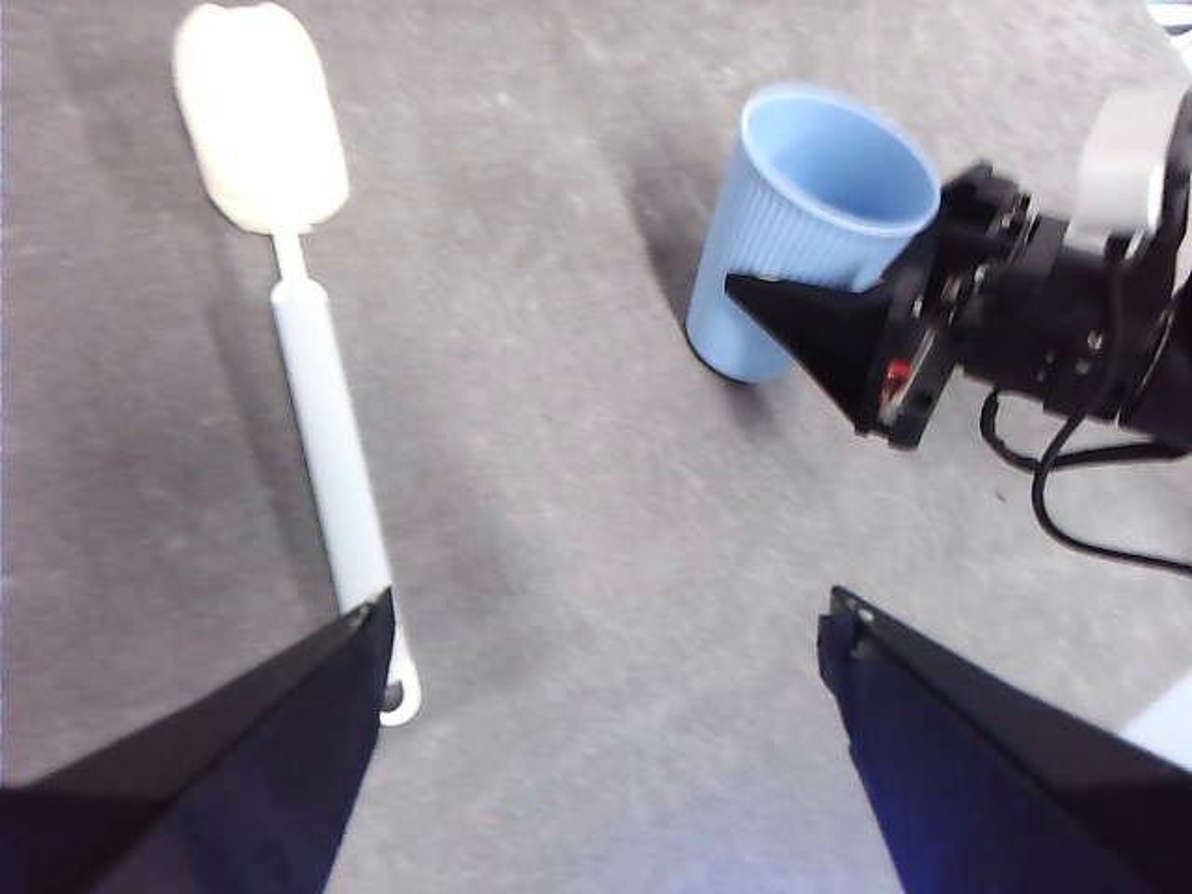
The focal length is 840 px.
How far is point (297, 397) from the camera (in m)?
0.313
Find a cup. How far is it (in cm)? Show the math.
Location: (829, 190)
Endpoints: (714, 216), (887, 264)
Span in pixels = √((887 − 714)² + (264 − 216)²) = 180 px
Actual span ≈ 7.3 cm
Distance = focal length × actual span ÷ span in pixels = 840 × 7.3 ÷ 180 = 34.1 cm
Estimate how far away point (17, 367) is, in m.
0.295
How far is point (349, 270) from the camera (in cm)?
36.2
